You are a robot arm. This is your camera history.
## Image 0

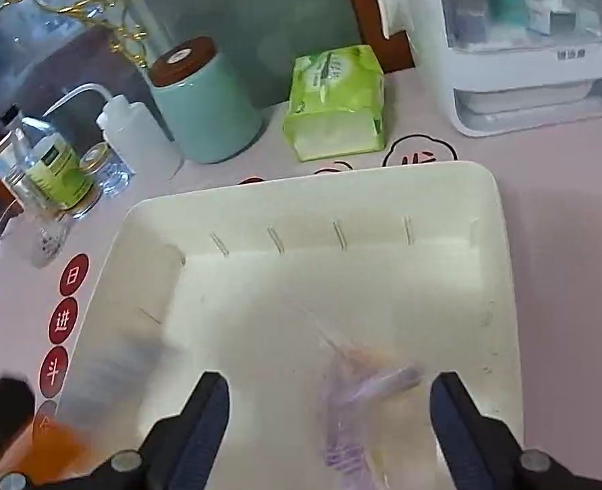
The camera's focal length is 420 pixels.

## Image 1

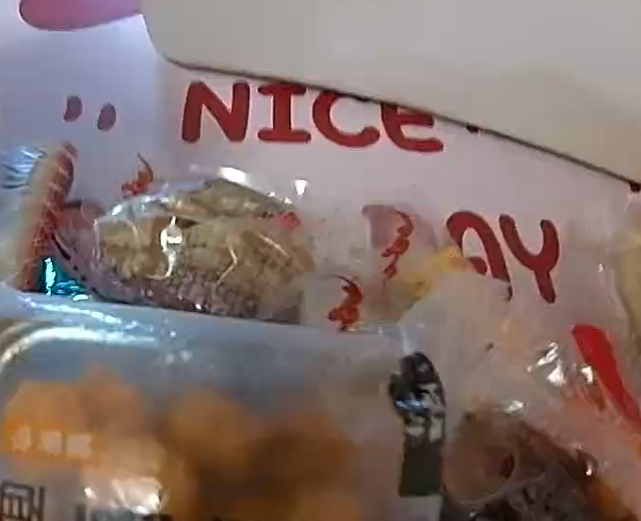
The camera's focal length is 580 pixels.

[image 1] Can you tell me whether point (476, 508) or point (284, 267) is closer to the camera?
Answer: Point (476, 508).
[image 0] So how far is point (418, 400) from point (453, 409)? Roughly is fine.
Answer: 0.19 m.
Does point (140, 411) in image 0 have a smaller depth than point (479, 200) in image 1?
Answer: No.
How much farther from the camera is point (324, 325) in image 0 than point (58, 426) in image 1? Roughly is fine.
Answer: 0.24 m.
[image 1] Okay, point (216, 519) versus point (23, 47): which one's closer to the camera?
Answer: Point (216, 519).
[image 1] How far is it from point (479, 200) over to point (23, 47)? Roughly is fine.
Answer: 0.19 m.
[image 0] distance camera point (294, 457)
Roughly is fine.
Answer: 0.27 m.
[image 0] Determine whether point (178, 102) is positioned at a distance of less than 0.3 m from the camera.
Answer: No.
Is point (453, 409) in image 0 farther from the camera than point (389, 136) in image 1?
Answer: No.
